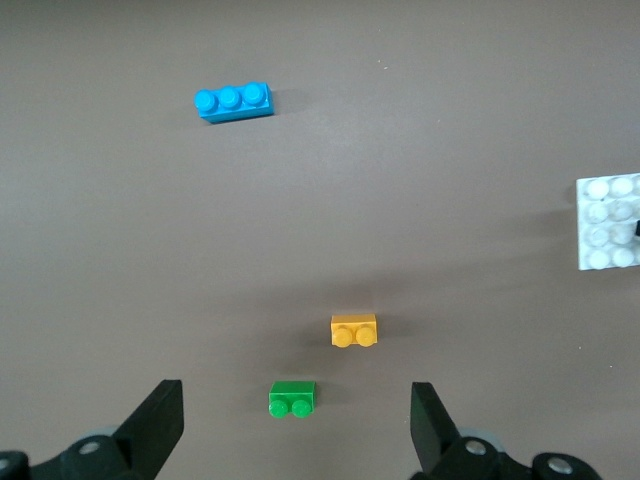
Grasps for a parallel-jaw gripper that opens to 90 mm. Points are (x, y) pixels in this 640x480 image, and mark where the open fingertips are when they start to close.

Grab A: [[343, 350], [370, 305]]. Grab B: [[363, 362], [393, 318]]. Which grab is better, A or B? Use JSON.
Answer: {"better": "A", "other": "slips"}

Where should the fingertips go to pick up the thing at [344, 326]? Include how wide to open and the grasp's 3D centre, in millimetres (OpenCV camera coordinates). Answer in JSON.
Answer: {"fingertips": [[343, 352], [364, 303]], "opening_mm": 79, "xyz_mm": [44, 120, 554]}

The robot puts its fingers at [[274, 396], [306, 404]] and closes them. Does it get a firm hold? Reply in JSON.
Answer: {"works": false, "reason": "too_narrow"}

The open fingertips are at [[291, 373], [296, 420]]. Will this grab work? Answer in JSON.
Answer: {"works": true}

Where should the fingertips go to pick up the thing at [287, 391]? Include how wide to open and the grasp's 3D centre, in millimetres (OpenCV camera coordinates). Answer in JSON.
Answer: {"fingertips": [[292, 373], [294, 420]], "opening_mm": 73, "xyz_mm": [-42, 220, 556]}

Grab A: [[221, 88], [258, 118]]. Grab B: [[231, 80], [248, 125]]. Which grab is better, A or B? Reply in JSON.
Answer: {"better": "B", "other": "slips"}

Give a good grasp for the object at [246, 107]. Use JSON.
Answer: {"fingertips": [[233, 82], [240, 124]]}

